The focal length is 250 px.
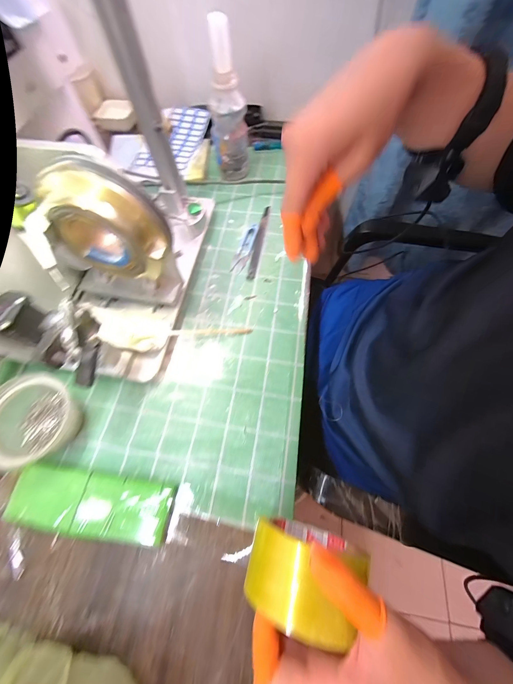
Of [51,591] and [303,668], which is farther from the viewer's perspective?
[51,591]

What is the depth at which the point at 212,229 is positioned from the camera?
45.7cm

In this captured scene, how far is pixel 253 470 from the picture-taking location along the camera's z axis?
11.40 inches

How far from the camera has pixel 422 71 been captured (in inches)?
7.21

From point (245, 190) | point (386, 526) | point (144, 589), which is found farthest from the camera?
point (245, 190)

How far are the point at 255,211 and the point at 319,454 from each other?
0.501 metres

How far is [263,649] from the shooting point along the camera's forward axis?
7.02 inches

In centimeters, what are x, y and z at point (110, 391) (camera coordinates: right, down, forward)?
(-20.0, 6.7, 34.2)

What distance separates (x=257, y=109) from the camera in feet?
1.871

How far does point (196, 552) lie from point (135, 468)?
0.114 metres

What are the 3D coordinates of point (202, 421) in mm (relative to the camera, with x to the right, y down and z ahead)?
(-69, 102, 319)

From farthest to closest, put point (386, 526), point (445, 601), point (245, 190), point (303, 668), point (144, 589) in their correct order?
point (445, 601) > point (245, 190) > point (386, 526) > point (144, 589) > point (303, 668)

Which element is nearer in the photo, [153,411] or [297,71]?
[153,411]

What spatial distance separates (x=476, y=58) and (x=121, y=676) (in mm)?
608

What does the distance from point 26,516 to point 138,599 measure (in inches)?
6.03

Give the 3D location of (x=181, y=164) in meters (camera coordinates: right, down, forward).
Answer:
(-0.156, -0.369, 0.519)

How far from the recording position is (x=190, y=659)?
0.780 ft

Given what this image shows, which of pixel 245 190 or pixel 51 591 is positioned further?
pixel 245 190

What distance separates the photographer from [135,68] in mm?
289

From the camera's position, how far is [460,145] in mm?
240

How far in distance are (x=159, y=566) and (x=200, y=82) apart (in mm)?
920

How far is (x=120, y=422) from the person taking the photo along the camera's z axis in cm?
32.7

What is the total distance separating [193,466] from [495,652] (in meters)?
0.309
